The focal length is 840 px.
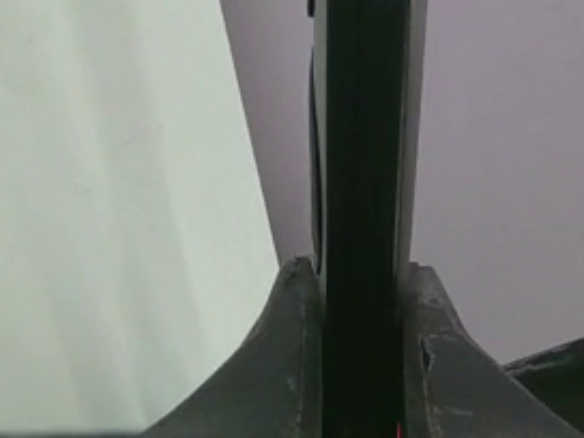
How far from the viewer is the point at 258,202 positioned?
0.702 meters

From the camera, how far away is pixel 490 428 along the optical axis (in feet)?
0.258

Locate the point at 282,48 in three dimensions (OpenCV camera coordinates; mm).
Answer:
(-8, -152, 740)

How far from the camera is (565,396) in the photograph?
0.184 meters

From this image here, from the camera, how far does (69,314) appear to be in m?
0.421

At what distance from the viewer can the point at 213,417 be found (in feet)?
0.279

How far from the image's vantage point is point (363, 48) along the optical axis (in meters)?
0.086

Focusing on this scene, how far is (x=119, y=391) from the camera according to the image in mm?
456

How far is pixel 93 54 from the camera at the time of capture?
467 mm

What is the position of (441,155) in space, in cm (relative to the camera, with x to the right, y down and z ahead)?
(13.3, -5.6, 73.4)

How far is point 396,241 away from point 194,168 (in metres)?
0.488

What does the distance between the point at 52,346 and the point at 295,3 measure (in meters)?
0.419

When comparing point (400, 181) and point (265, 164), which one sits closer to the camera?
point (400, 181)

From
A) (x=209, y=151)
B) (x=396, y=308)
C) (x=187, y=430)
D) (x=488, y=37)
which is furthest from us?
(x=488, y=37)

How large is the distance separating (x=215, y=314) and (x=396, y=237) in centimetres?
49.6

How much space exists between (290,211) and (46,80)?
386 mm

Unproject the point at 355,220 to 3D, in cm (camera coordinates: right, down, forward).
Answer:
(0.8, 0.0, 9.9)

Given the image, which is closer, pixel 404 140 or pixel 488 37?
pixel 404 140

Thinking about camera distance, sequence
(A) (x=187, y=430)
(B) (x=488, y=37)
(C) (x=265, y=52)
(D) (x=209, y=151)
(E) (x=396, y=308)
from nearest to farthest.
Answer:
(A) (x=187, y=430) → (E) (x=396, y=308) → (D) (x=209, y=151) → (B) (x=488, y=37) → (C) (x=265, y=52)

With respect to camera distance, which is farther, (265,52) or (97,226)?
(265,52)

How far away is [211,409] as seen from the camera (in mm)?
88

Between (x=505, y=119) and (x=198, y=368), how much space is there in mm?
340

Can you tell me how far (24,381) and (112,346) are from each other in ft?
0.255
